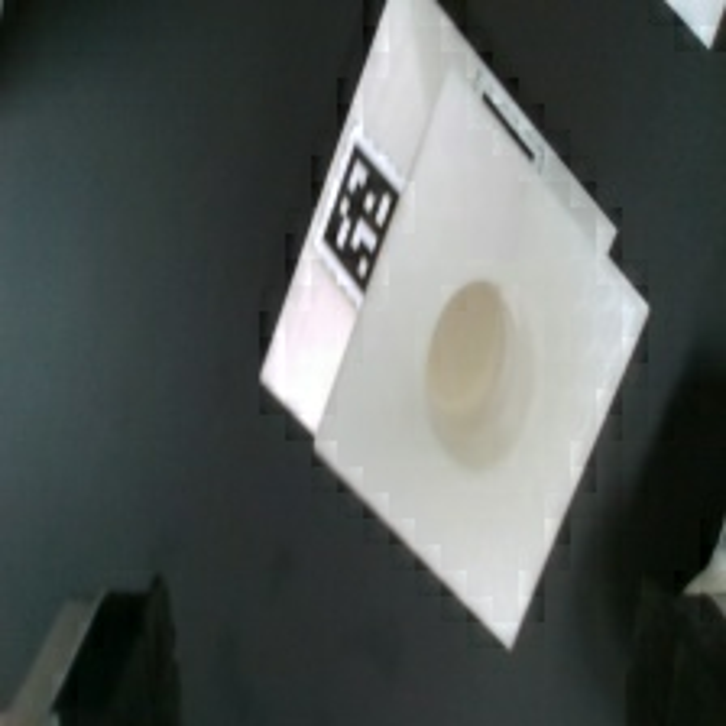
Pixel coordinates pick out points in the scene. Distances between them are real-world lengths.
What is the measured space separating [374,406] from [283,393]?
68 millimetres

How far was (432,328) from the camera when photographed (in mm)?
117

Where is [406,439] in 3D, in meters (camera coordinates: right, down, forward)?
(0.009, 0.011, 0.119)

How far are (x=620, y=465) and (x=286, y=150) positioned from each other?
13.7 cm

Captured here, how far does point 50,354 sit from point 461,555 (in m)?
0.14

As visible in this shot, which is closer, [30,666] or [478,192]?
[478,192]

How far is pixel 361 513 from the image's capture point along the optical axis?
0.19 meters

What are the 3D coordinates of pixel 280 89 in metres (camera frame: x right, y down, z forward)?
(-0.029, -0.049, 0.167)

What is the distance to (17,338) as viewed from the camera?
0.17 metres

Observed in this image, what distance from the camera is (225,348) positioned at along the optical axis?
0.18 m

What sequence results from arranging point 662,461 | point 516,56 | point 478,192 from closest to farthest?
point 478,192, point 516,56, point 662,461

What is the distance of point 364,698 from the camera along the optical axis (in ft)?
0.65

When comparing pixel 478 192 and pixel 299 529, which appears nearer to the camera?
pixel 478 192

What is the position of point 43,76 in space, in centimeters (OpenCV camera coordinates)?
(-10.3, -5.0, 16.3)

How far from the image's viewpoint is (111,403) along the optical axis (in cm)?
17.7

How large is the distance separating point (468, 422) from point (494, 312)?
16 millimetres

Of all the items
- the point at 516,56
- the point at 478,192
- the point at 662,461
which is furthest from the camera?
the point at 662,461

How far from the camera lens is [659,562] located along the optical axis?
0.20 m

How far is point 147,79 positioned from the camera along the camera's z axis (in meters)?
0.17

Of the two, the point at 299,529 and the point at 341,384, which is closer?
the point at 341,384

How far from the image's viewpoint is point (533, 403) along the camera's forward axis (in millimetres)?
119

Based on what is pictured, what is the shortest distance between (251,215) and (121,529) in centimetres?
7.9

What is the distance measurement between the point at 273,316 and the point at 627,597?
147 mm
